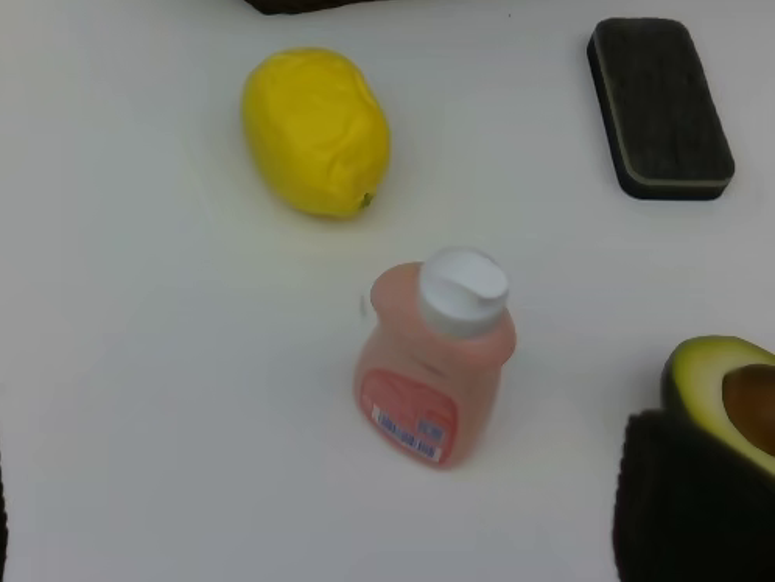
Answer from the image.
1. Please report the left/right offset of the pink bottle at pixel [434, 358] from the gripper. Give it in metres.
0.050 metres to the right.
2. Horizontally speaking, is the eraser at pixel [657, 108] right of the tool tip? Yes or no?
Yes.
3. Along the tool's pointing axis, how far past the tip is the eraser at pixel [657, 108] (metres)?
0.341 metres.
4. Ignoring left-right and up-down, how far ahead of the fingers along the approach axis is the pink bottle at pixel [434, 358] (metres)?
0.183 metres.
